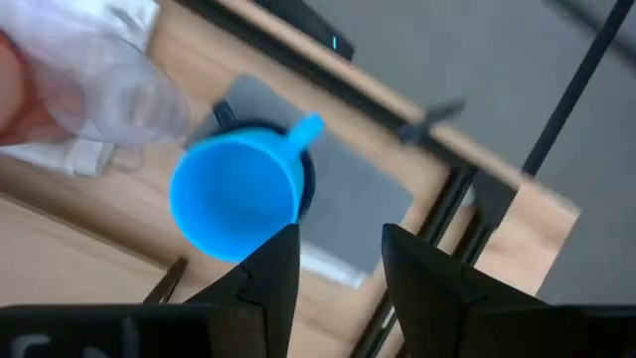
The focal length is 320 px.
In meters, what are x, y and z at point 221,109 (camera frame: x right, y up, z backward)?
(-0.084, 0.063, -0.286)

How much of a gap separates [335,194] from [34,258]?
296 mm

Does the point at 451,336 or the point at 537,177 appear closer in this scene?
the point at 451,336

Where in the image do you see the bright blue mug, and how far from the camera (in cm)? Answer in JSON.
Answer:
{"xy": [237, 191], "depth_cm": 22.5}

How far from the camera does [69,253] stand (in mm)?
297

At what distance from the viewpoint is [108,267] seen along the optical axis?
0.302m

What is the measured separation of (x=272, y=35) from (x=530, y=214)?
384mm

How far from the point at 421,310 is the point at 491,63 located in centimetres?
150.8

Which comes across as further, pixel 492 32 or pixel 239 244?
pixel 492 32

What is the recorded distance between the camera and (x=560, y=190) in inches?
54.78

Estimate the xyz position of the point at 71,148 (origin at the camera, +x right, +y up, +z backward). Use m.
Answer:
(-0.237, 0.032, -0.310)

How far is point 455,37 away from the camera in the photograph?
1.279 metres

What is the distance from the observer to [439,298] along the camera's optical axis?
2.71 inches

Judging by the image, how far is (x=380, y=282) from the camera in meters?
0.386

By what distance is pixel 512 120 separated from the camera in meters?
1.335

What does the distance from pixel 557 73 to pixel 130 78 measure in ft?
5.484

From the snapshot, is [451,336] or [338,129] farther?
[338,129]

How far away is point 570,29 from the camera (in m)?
1.360

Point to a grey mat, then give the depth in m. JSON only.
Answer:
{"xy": [360, 215], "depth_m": 0.365}

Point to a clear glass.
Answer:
(130, 94)

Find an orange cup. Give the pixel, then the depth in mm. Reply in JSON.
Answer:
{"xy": [21, 94], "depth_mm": 203}
